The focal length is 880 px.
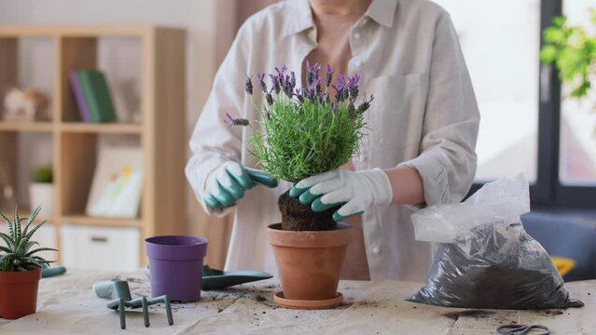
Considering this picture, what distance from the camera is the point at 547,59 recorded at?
312cm

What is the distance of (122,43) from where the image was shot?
3.74 metres

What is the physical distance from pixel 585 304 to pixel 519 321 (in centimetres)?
18

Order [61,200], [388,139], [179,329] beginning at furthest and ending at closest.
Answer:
1. [61,200]
2. [388,139]
3. [179,329]

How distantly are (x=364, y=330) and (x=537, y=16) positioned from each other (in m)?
2.59

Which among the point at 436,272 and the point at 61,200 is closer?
the point at 436,272

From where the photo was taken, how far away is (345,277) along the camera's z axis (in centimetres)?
196

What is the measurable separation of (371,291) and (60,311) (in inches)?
22.0

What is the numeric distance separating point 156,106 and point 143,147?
189mm

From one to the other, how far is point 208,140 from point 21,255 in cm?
64

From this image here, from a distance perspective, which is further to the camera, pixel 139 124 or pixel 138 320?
pixel 139 124

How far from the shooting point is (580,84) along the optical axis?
3.13m

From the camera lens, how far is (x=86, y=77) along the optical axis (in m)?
3.53

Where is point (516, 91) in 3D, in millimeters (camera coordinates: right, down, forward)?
(914, -318, 3674)

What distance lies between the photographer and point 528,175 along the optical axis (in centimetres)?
369

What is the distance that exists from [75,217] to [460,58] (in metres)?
2.07

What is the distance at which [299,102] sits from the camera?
147 centimetres

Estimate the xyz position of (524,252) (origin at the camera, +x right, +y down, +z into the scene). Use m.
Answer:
(0.39, 0.15, 1.50)

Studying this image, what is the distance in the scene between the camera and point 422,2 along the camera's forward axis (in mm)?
2006

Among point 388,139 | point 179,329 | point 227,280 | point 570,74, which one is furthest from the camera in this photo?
point 570,74

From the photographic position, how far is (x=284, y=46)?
2033 millimetres

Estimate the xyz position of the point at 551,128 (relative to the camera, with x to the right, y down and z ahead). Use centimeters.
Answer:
(104, -16, 362)

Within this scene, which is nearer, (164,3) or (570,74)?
(570,74)
